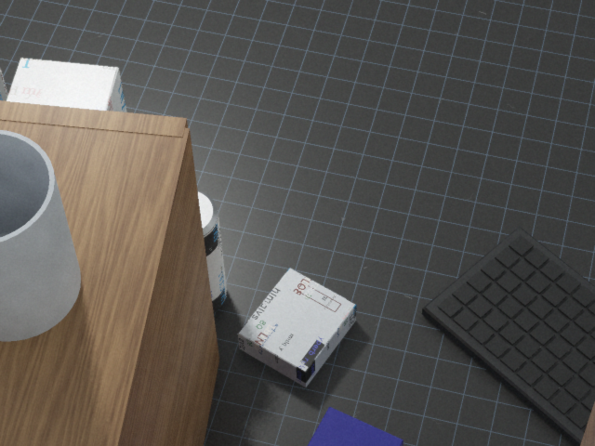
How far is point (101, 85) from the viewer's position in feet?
4.05

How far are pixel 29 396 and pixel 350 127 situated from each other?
2.018ft

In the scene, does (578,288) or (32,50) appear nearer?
(578,288)

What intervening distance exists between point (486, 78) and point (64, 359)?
0.69 meters

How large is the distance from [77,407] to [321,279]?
18.64 inches

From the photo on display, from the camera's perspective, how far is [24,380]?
883mm

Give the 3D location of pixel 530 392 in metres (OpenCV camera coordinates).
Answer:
(0.201, 0.147, 1.227)

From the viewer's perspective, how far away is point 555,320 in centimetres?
126.5

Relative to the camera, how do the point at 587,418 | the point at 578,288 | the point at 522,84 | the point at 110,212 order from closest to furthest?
1. the point at 110,212
2. the point at 587,418
3. the point at 578,288
4. the point at 522,84

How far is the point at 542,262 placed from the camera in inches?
51.16

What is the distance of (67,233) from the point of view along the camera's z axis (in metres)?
0.88

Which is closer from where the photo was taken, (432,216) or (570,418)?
(570,418)

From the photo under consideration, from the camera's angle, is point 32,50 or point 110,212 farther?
point 32,50

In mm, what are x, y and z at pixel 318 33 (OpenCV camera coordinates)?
(22, -198, 1487)

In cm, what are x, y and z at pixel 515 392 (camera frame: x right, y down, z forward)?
(19.0, 14.8, 123.7)

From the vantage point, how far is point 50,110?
1.00 meters

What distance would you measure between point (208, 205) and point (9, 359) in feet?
1.11

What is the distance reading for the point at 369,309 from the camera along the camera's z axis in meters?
1.29

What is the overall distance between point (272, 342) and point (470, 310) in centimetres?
18.2

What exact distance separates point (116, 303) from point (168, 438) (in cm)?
16.4

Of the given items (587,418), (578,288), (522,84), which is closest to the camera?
(587,418)

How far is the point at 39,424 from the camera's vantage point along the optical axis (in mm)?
865

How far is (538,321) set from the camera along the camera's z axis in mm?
1265
